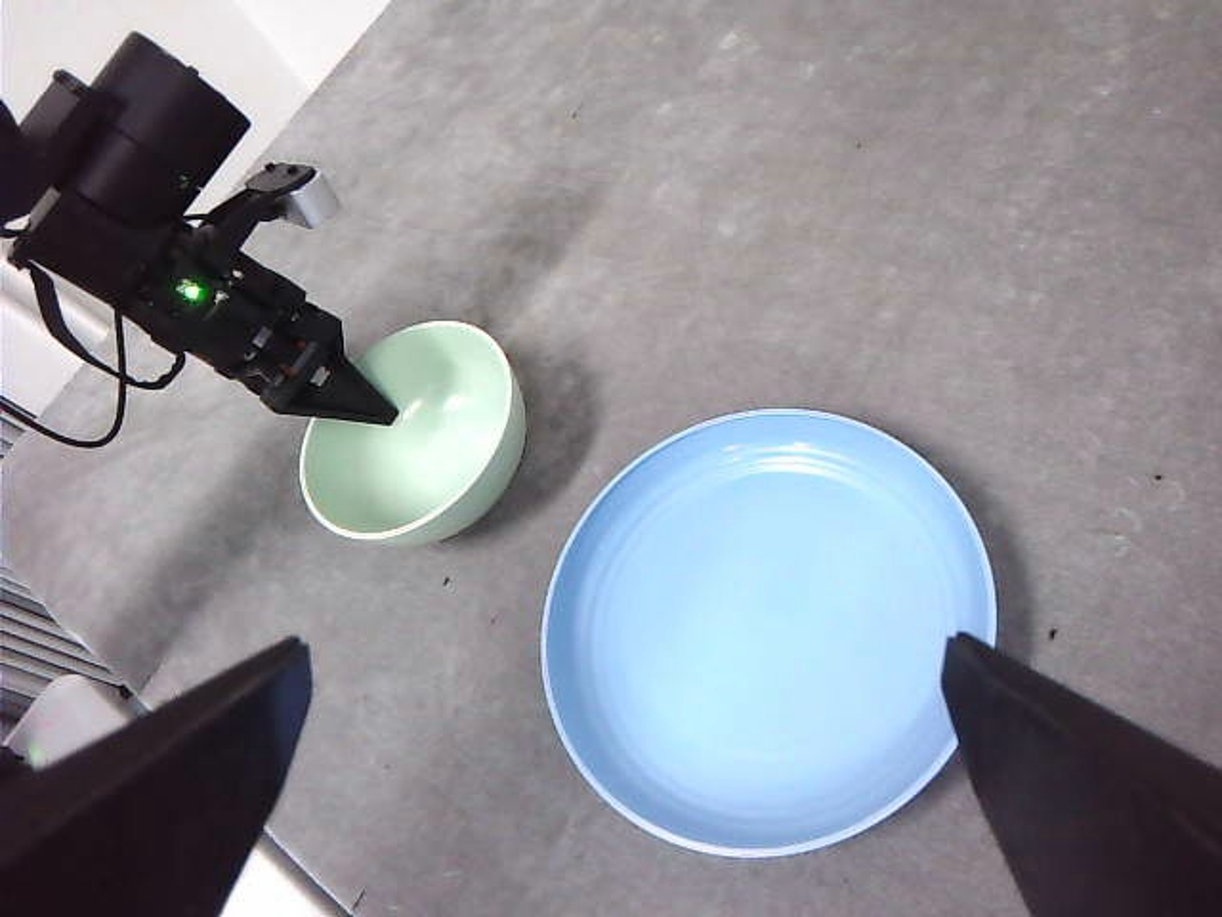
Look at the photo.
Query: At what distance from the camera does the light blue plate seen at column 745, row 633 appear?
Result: about 15.2 inches
